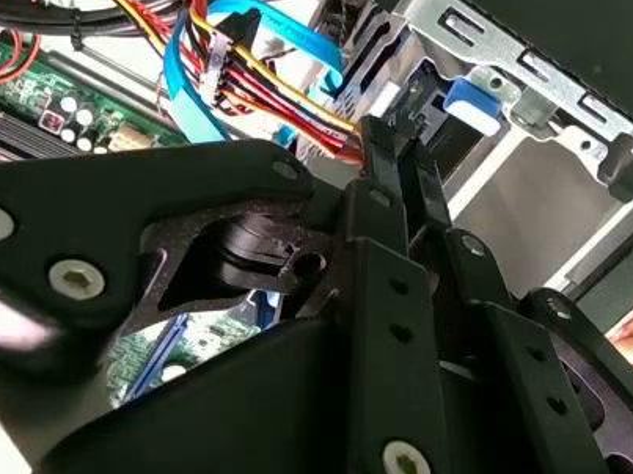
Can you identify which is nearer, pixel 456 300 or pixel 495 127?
pixel 456 300

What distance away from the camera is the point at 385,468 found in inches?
2.53

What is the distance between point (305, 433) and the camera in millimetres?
73

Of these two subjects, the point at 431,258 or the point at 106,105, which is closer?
the point at 431,258

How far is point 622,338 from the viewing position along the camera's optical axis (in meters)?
0.430

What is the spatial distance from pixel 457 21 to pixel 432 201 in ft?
0.157

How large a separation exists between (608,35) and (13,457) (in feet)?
0.501

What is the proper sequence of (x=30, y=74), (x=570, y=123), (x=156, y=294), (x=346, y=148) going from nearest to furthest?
(x=156, y=294), (x=346, y=148), (x=570, y=123), (x=30, y=74)

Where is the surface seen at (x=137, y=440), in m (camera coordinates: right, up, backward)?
(-0.018, -0.020, -0.064)

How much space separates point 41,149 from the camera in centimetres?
33.3

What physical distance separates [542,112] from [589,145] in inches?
0.68

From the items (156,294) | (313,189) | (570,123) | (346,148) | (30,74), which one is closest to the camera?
(156,294)

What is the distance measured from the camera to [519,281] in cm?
25.1

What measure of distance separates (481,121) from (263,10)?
8.2 centimetres

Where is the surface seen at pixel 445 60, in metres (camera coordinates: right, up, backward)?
(0.038, 0.052, -0.179)

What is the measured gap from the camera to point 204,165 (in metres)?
0.102

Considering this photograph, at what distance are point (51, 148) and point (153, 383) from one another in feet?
0.606

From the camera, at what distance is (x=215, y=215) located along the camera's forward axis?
0.099m

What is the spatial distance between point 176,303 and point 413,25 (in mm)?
94

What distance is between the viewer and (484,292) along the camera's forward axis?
114 millimetres

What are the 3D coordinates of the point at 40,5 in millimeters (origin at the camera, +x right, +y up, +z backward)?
(-114, 96, -256)

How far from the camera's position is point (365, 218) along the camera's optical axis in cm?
11.6

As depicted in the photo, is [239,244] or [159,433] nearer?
[159,433]
